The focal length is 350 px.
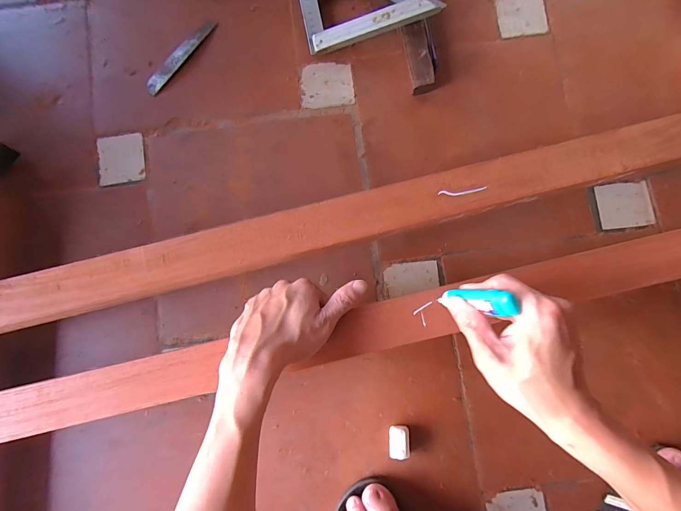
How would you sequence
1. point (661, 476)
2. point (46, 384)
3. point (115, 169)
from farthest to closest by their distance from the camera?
point (115, 169) > point (46, 384) > point (661, 476)

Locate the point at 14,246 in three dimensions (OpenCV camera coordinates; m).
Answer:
(-0.424, -0.012, 0.459)

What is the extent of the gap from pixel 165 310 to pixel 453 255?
0.394 m

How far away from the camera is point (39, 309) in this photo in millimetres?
372

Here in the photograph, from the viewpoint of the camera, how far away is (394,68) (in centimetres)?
51.2

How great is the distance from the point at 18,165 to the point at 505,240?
2.199 feet

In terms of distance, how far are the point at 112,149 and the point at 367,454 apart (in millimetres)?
543

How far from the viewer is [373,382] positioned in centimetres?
45.0

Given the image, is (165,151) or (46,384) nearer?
(46,384)

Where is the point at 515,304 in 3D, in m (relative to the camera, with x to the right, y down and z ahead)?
(0.138, 0.039, 0.278)

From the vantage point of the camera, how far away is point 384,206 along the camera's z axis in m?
0.384

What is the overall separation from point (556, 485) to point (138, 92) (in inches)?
30.38

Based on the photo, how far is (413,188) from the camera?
0.389 meters

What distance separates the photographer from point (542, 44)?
517mm

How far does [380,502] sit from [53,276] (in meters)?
0.440

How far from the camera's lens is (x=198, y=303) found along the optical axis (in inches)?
18.57

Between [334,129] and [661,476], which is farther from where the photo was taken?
[334,129]

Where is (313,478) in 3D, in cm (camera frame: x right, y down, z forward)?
(-3.4, 27.8, 44.0)

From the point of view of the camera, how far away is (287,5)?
53.5 centimetres

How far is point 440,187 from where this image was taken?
0.389 meters

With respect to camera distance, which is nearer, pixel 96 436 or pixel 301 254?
pixel 301 254

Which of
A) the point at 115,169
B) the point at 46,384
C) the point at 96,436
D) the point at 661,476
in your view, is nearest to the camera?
the point at 661,476

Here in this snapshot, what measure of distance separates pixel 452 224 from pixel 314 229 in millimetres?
202
